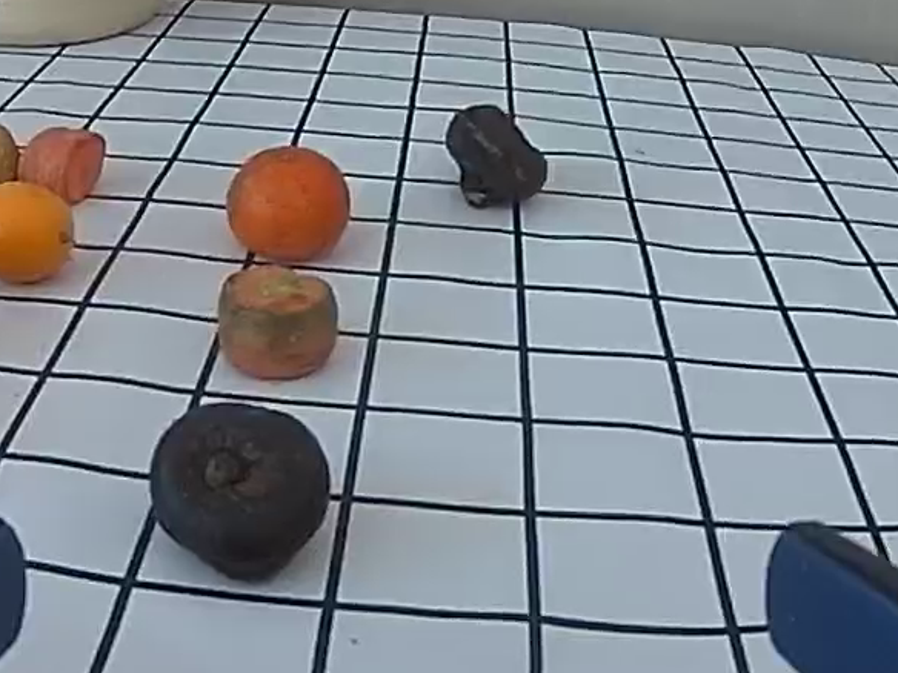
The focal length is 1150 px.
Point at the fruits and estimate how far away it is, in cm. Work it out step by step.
Pixel: (31, 231)
Edges: (17, 182), (17, 286)
Apparent size = 286 - 182 = 104 px
True size: about 3.4 cm
Distance from the camera = focal length * true size / apparent size = 1150 * 3.4 / 104 = 37.6 cm
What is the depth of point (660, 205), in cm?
46.2
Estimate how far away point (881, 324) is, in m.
0.384
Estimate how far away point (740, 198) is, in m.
0.472
